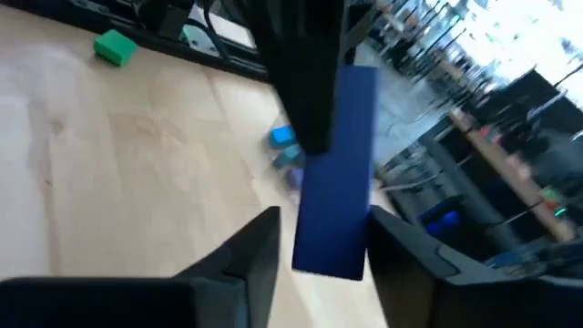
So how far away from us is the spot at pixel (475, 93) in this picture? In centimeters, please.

297.2 centimeters

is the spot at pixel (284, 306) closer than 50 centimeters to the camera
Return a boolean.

true

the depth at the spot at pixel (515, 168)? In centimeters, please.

232.3 centimeters

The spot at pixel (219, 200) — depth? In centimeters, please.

30.0 centimeters

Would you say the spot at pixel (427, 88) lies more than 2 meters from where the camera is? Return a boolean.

true

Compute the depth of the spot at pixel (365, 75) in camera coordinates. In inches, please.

4.3 inches

